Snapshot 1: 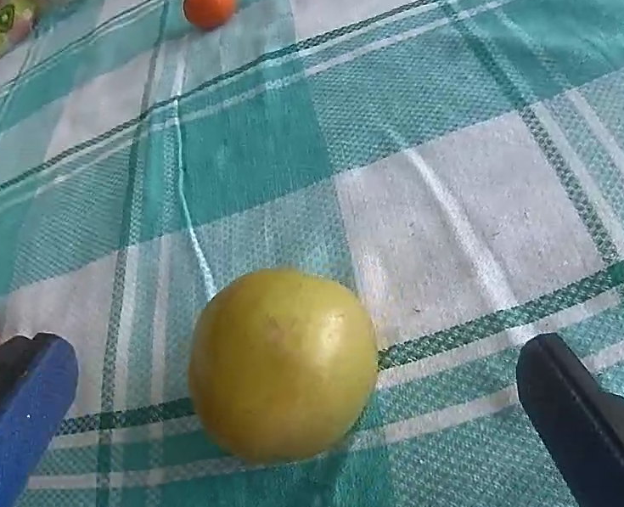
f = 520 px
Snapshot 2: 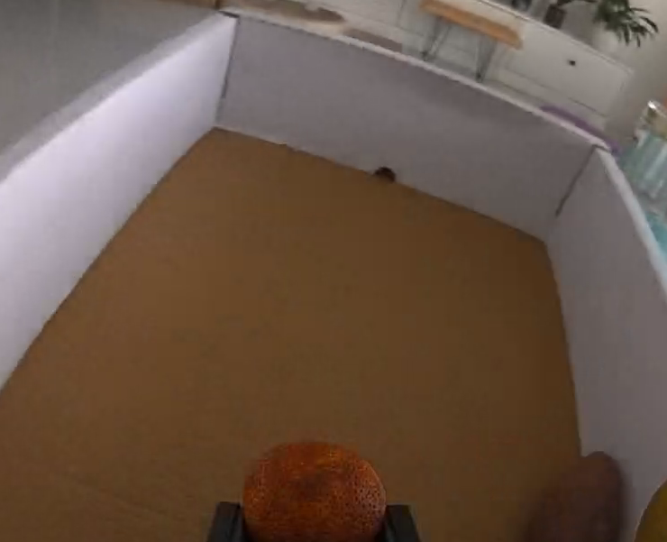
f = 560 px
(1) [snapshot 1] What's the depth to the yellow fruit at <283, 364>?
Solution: It's roughly 11.7 centimeters from the lens.
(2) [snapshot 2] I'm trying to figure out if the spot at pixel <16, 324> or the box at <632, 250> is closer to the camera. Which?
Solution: It looks like the spot at pixel <16, 324> is nearer.
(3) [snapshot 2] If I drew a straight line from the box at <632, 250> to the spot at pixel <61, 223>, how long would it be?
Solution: approx 29.5 centimeters
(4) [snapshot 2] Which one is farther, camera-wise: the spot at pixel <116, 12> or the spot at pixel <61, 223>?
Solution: The spot at pixel <116, 12> is the farther one.
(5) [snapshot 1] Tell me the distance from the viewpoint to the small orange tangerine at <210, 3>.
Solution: I'd say 29.3 centimeters.
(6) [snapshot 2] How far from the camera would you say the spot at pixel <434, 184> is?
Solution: That's 42.3 centimeters.
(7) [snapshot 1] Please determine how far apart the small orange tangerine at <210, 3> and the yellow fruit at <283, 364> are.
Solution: 25.7 centimeters or so.
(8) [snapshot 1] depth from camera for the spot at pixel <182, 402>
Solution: Close to 16.7 centimeters.
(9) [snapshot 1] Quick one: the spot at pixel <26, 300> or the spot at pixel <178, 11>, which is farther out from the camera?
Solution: The spot at pixel <178, 11> is further.
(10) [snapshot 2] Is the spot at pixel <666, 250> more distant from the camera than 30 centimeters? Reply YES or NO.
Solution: YES
